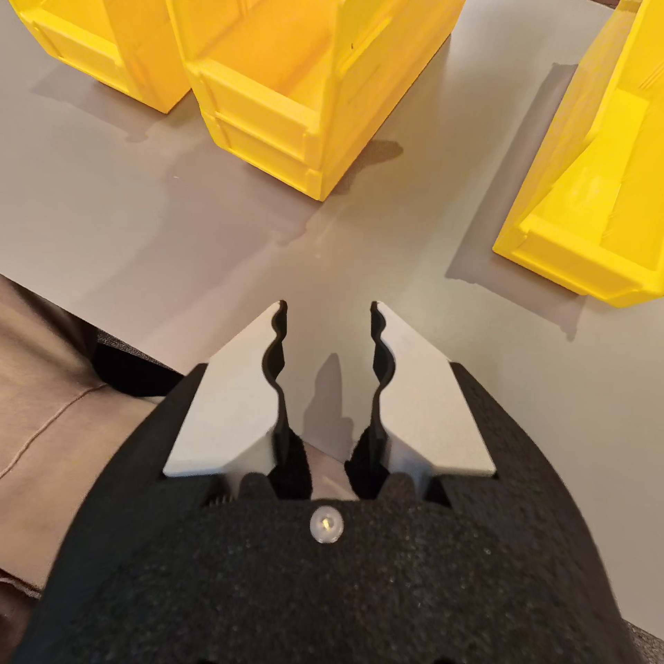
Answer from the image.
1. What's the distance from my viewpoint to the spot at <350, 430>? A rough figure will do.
19 cm
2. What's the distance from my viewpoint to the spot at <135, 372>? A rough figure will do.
28 cm
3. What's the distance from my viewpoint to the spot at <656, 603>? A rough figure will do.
17 cm
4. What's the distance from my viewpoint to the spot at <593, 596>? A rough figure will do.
4 cm
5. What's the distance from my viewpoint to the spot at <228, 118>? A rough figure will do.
18 cm
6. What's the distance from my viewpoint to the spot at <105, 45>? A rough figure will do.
20 cm
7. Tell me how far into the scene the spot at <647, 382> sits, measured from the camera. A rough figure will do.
21 cm
